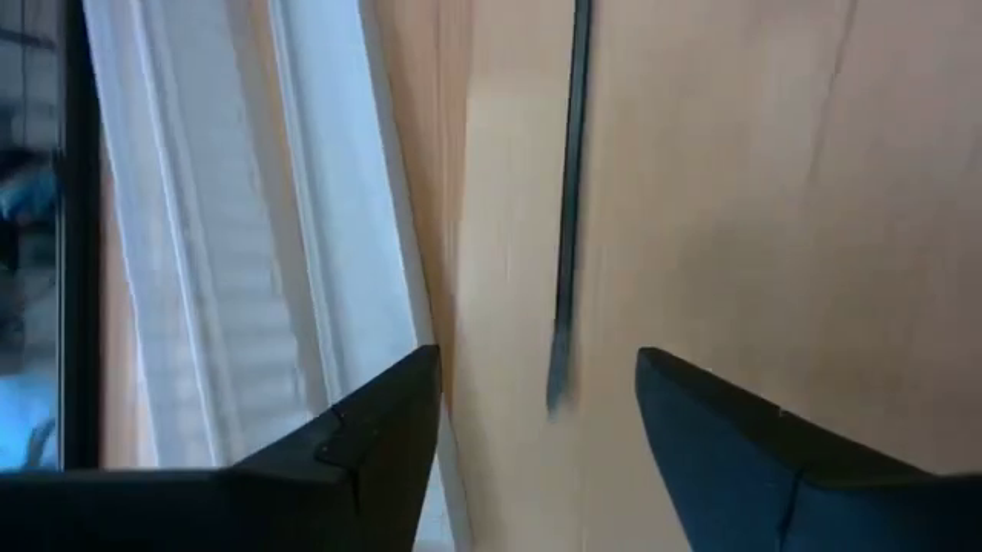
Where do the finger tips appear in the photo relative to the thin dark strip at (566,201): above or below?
Below
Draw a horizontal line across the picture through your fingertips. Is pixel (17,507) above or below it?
Below
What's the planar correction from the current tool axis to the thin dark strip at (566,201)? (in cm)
1.1 cm right / 2.7 cm up
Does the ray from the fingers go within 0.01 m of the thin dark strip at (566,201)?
No
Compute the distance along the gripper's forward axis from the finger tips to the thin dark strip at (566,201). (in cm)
5.0 cm
